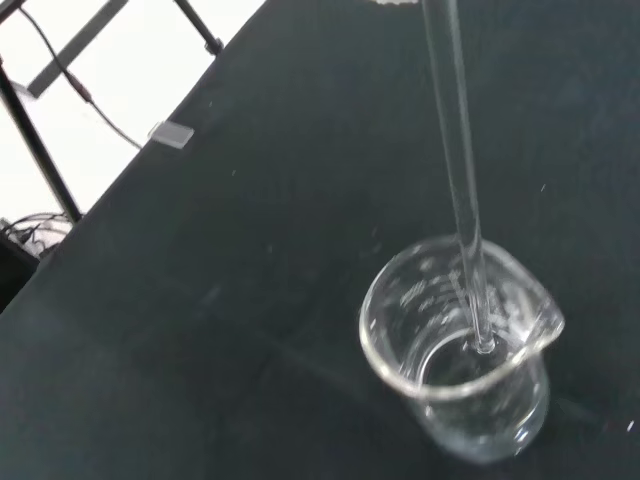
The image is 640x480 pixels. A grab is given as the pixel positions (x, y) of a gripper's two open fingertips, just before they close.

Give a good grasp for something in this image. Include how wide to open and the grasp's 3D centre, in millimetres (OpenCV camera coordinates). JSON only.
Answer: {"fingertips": [[364, 376], [561, 297]], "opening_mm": 90, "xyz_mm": [59, 42, 263]}

